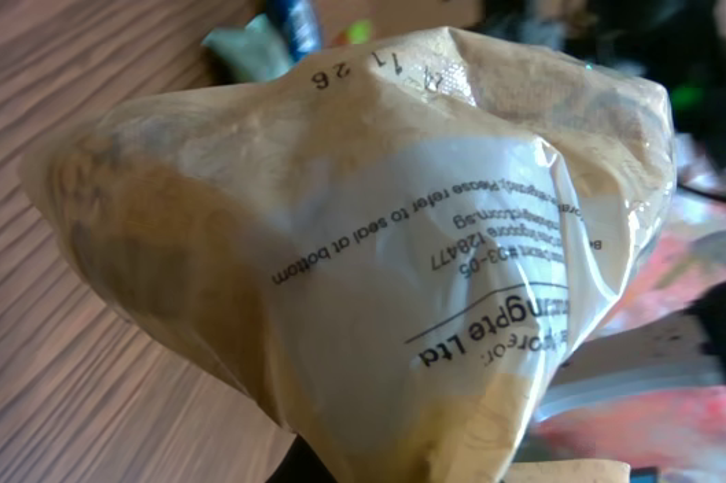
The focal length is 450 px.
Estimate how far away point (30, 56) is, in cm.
18.9
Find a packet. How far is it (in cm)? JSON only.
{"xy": [363, 225], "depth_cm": 7.8}
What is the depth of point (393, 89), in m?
0.091
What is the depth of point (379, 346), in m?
0.075
